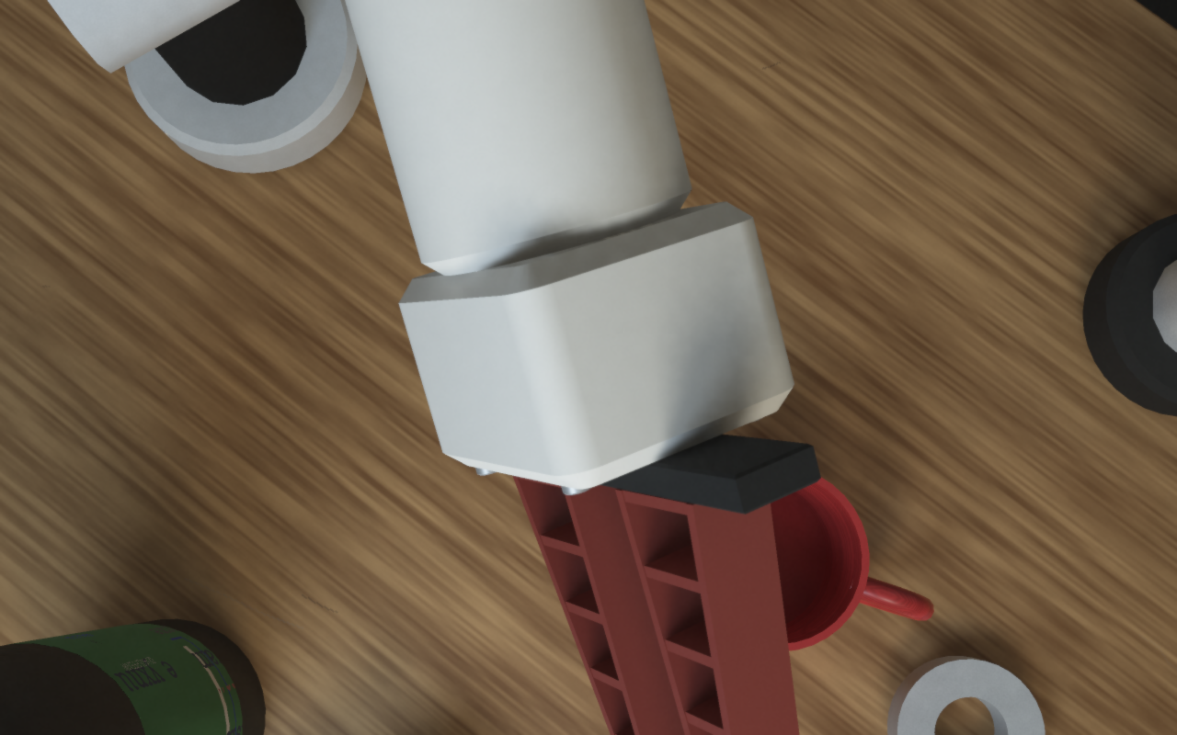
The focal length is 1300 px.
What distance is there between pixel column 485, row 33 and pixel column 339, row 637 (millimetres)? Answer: 439mm
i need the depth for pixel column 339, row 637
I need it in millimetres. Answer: 585mm
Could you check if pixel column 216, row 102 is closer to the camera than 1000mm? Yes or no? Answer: yes
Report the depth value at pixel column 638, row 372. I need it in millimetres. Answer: 197mm
